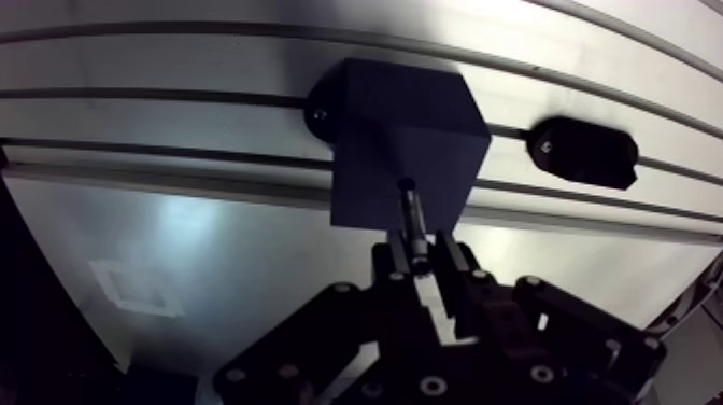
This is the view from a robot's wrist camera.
how far away is the dark blue block @ (399, 129) from the camera in this shot
Reply in plain English.
Estimated at 19.5 cm.

Is the spot at pixel (365, 353) nearer to the camera than the spot at pixel (103, 224), or the other way round? Reply in plain English.
It's the spot at pixel (103, 224).

What's the z-distance of the spot at pixel (513, 242) from the camera? Reply in plain English.
The depth is 33.8 cm.

Where along the depth axis is the spot at pixel (172, 169), counting from the camera? Reply in plain English.
30.2 cm from the camera.

Q: distance between the spot at pixel (172, 169) and the dark blue block @ (399, 129)? Reply in plain English.
About 19.4 cm, straight-line.

Tell me the distance from the viewpoint to the spot at pixel (374, 383). Reply in plain English.
Estimated at 9.2 cm.

How far from the camera would you say the spot at pixel (79, 109) is? Reply in plain English.
25.9 cm, roughly.

